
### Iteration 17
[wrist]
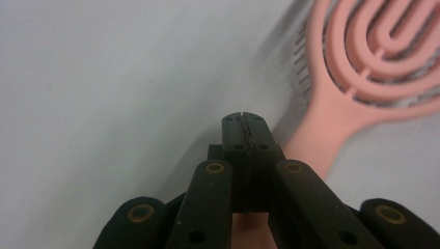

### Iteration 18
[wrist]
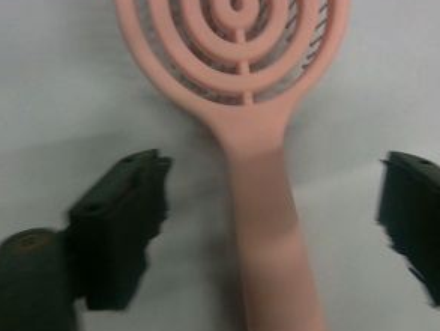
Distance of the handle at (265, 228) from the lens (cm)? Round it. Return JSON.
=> {"result_cm": 10}
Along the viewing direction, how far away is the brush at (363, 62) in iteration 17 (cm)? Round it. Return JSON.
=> {"result_cm": 11}
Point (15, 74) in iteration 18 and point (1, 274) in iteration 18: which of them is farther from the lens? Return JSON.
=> {"result": "point (15, 74) in iteration 18"}
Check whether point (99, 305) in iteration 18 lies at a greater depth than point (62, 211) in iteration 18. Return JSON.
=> {"result": false}
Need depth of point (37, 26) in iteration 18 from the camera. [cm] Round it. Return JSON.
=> {"result_cm": 13}
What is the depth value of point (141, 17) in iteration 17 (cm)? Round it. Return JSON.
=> {"result_cm": 14}
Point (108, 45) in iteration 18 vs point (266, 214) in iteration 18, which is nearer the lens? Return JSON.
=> {"result": "point (266, 214) in iteration 18"}
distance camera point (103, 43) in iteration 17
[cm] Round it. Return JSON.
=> {"result_cm": 14}
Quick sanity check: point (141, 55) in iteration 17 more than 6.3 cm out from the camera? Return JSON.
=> {"result": true}
